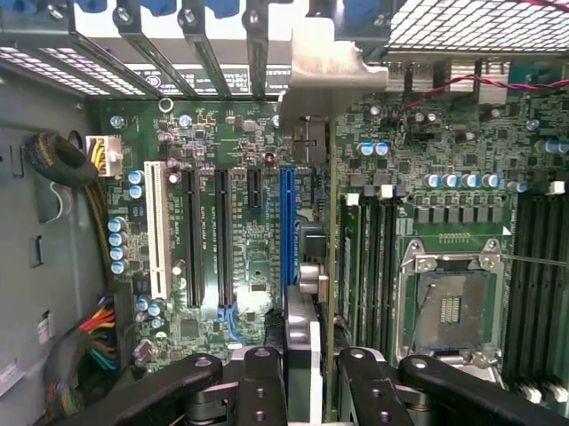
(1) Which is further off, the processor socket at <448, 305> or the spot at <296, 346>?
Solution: The processor socket at <448, 305>
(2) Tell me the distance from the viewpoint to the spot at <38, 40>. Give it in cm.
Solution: 11.5 centimeters
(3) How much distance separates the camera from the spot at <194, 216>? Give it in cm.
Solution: 22.2 centimeters
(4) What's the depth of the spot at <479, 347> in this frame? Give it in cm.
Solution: 24.9 centimeters
